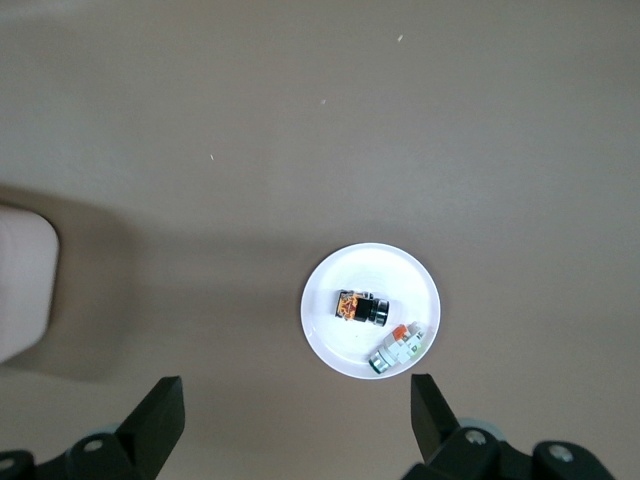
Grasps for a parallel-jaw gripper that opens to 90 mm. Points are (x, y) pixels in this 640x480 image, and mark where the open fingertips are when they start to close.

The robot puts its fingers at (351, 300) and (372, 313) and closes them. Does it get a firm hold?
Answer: No

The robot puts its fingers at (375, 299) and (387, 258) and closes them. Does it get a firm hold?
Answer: No

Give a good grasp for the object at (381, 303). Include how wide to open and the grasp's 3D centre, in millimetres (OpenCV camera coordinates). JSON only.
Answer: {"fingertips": [[358, 325], [365, 286]], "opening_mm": 54, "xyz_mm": [53, 87, 522]}

